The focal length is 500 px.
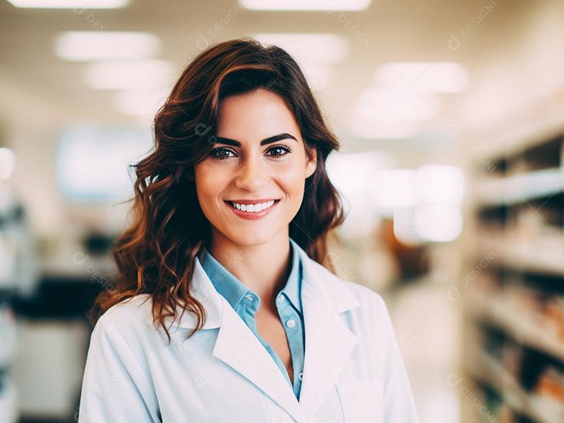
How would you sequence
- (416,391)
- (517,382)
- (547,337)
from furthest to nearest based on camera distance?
(416,391), (517,382), (547,337)

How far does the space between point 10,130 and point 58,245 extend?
6.18 ft

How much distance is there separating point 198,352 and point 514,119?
10.9ft

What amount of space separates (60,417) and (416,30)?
14.8 feet

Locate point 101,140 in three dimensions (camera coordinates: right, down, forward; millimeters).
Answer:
(-3002, -1175, 8273)

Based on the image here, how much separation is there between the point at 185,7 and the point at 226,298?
3.39 m

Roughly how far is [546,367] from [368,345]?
7.92 ft

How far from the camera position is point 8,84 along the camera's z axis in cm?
627

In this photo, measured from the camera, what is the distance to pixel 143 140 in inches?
313

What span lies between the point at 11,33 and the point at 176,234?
163 inches

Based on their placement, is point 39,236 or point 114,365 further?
point 39,236

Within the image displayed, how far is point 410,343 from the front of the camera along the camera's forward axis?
6585 millimetres

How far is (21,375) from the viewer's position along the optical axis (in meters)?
4.03

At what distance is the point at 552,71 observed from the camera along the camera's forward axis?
363cm

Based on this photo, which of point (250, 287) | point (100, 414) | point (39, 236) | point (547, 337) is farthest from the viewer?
point (39, 236)

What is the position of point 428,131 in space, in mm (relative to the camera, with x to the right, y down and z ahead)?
(2943, -1605, 9978)

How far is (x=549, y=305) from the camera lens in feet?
9.81

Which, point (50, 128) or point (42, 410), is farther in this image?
point (50, 128)

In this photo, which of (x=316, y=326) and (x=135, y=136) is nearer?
(x=316, y=326)

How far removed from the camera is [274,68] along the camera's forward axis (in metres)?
1.24

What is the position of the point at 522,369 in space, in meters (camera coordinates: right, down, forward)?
(1.67, 1.10, 3.43)

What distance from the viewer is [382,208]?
11.9m

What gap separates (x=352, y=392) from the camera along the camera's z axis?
48.7 inches
